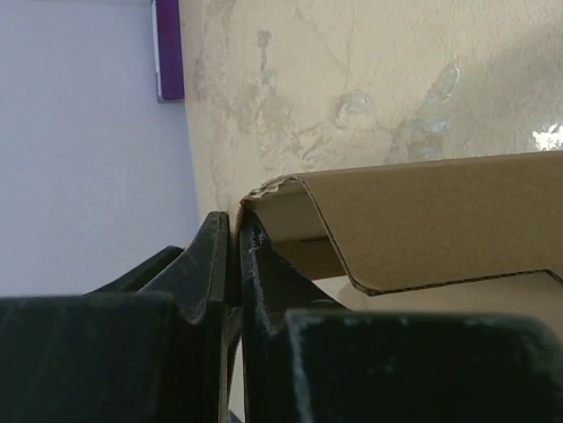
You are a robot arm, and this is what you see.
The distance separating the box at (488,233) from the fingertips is 7 cm.
